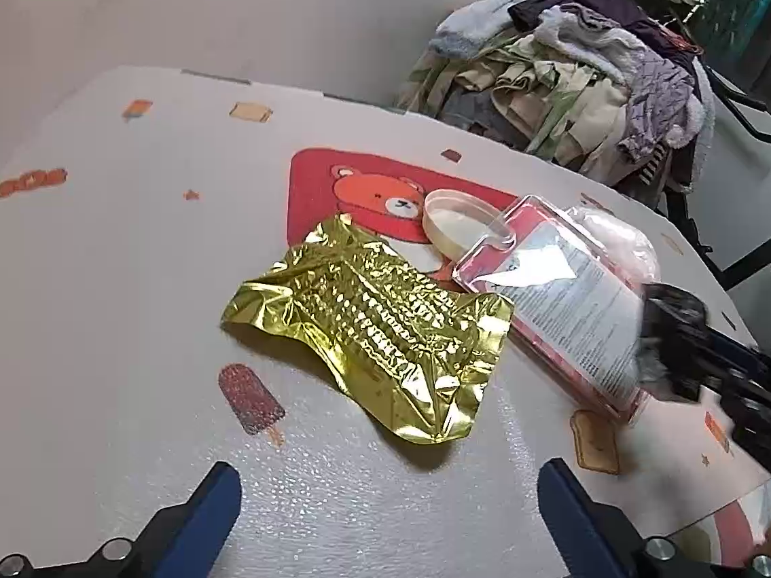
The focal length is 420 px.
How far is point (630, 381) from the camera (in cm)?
24.7
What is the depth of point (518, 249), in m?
0.275
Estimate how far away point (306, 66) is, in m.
0.908
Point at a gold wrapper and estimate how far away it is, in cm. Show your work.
Position in the image: (414, 349)
Endpoints: (269, 270), (485, 385)
Size in pixels = √((485 - 269)² + (385 - 270)²) = 245 px
Real size ≈ 12.3 cm
Depth = focal length × real size / size in pixels = 420 × 12.3 / 245 = 21.1 cm
